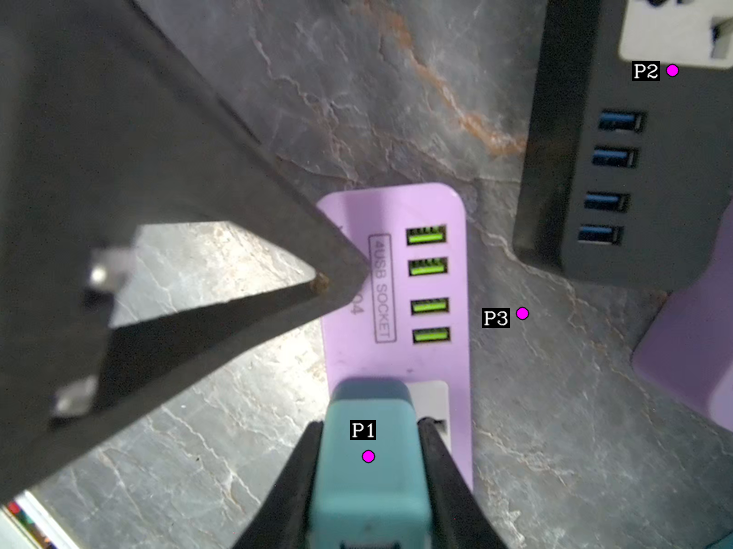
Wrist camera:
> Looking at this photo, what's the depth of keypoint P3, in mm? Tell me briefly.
About 133 mm from the camera.
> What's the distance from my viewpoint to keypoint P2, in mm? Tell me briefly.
Roughly 86 mm.
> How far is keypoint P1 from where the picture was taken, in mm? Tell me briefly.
Its depth is about 74 mm.
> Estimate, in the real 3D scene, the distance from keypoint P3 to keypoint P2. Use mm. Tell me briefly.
~87 mm
